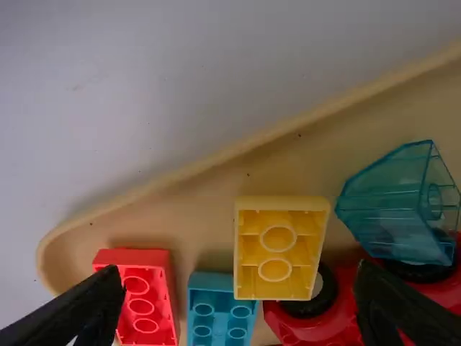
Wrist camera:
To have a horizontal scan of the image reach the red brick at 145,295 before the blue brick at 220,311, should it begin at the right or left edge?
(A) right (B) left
B
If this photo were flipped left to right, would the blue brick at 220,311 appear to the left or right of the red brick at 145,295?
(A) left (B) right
A
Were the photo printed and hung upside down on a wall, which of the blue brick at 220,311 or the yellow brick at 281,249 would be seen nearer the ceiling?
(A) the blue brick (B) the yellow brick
A
